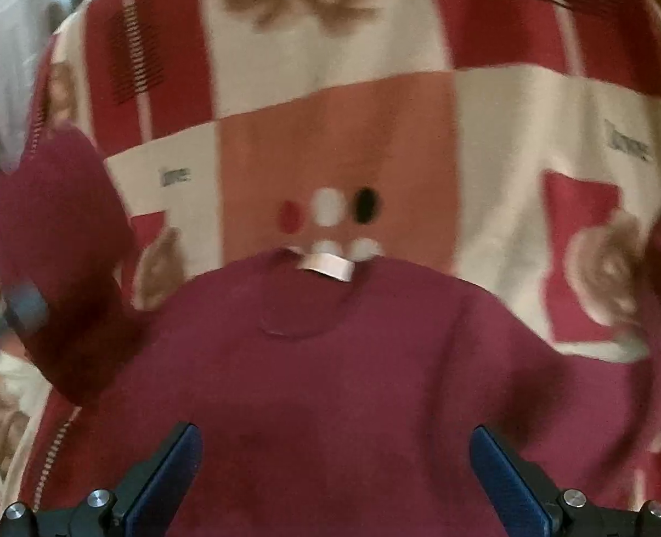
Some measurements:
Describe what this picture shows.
A dark red long-sleeved top is spread out on a patterned red, cream and orange cloth, with two dark gripper fingers at the bottom edge.
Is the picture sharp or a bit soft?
A bit soft and blurry
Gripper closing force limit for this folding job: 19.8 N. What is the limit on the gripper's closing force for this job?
19.8 N
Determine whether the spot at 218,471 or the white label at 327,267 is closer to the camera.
spot at 218,471
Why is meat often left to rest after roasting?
Resting helps the meat keep its juices when it is cut.
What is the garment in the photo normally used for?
It is worn on the upper body to keep warm.
